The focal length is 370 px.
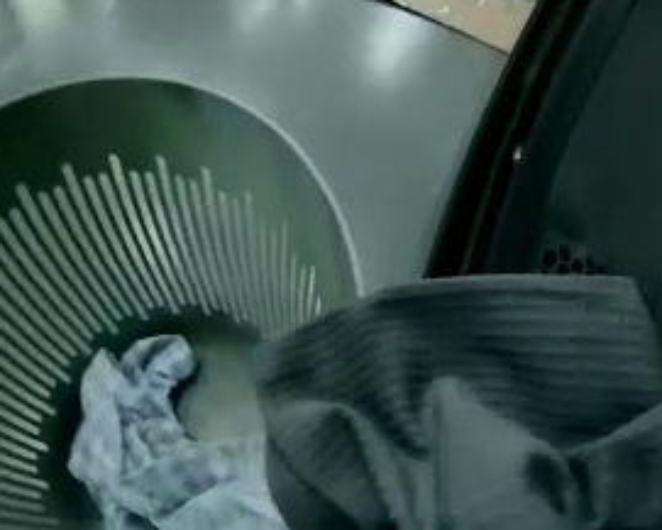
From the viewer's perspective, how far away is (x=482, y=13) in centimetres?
140.4

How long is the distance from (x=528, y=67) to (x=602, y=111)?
51mm

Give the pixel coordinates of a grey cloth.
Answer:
[484,423]

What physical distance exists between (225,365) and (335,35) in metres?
0.931

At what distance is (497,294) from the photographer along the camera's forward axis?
0.093 metres

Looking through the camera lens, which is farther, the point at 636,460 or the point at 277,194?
the point at 277,194

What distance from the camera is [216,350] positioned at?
447 mm

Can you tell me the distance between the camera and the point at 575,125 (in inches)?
3.78

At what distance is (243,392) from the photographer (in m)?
0.427

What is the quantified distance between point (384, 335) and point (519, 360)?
0.128 feet

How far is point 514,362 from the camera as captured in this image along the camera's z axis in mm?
87

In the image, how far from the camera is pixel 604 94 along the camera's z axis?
0.090 m

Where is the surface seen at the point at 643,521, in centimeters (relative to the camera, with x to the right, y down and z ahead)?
(6.6, 5.9, 4.9)

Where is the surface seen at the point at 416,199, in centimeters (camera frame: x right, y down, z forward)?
(13.8, -11.5, 63.8)

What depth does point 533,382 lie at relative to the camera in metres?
0.083

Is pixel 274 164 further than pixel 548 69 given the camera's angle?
Yes

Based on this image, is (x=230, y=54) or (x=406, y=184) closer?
(x=406, y=184)

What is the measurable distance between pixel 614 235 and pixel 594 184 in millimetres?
24
